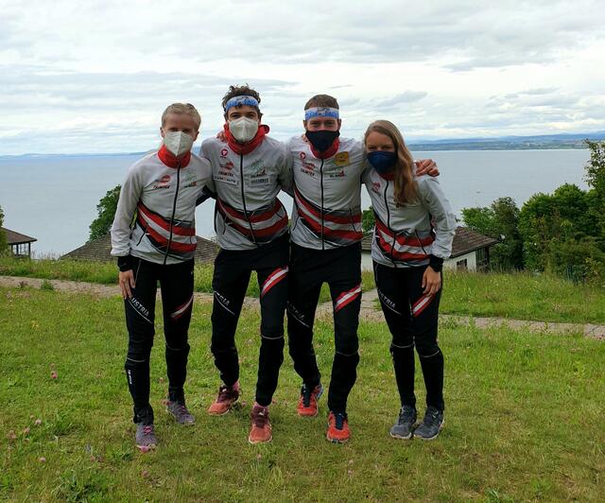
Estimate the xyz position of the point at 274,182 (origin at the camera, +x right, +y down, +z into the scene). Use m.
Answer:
(-0.20, -0.49, 4.62)

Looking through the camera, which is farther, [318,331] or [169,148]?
[318,331]

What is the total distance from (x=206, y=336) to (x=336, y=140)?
433 cm

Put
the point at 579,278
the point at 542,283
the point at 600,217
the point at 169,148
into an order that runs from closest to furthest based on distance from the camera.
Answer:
the point at 169,148
the point at 542,283
the point at 579,278
the point at 600,217

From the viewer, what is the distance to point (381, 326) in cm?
895

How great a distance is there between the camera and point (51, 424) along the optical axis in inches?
184

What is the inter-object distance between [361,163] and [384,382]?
2.46 m

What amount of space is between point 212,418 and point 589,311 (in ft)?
23.9

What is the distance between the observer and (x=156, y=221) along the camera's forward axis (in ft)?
14.4

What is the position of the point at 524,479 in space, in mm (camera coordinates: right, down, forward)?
(1376, 1417, 4016)

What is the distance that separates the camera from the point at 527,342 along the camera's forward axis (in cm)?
774

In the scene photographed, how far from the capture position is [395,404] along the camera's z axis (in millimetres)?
5445

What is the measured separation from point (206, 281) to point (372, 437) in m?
8.73

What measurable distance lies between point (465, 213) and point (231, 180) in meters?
64.2

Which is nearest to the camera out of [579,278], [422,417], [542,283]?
[422,417]

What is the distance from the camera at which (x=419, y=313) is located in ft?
14.8

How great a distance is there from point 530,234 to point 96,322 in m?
48.4

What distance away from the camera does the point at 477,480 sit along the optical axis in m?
4.03

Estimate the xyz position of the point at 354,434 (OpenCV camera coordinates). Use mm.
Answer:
(376, 1336, 4727)

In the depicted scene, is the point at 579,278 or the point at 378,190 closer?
the point at 378,190

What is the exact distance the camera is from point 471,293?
11727 mm

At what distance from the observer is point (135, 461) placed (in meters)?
4.19
